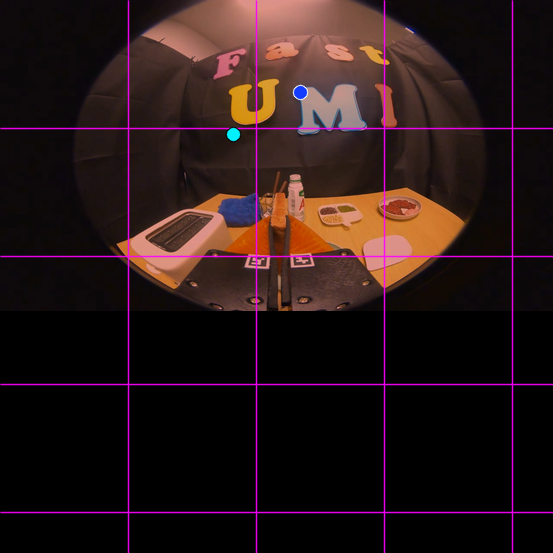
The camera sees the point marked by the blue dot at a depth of 68 cm.
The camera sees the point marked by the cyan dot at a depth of 79 cm.
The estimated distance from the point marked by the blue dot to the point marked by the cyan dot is 47 cm.
